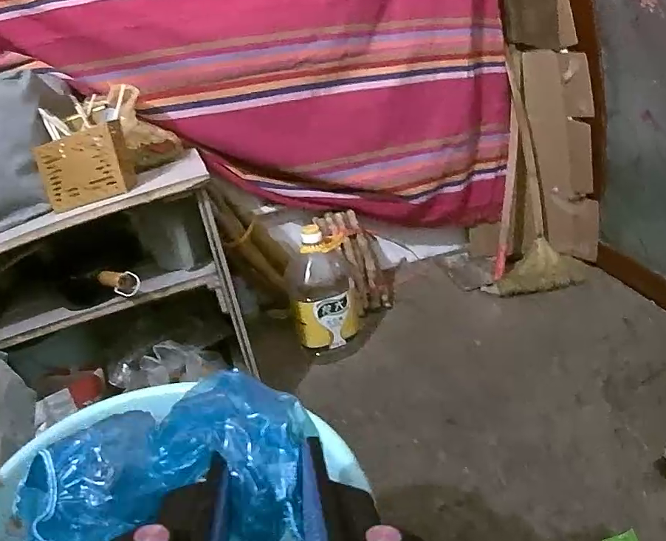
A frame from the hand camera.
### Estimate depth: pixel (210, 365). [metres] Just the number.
0.969

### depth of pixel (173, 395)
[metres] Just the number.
0.270

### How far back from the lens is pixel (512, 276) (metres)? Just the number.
1.340

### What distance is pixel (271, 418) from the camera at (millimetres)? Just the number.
121

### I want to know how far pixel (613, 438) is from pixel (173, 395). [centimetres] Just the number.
92.2

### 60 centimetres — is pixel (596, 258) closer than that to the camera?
no

